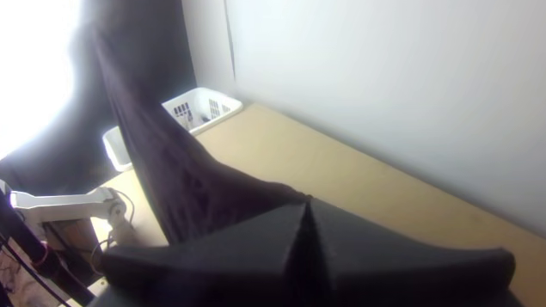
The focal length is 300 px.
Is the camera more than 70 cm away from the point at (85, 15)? Yes
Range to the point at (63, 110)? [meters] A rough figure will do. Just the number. 1.48
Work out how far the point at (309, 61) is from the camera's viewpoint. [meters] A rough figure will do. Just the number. 1.01
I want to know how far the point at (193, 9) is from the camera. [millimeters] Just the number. 1571
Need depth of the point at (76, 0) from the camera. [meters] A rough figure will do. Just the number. 1.27
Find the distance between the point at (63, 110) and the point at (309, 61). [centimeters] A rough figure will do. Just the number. 152
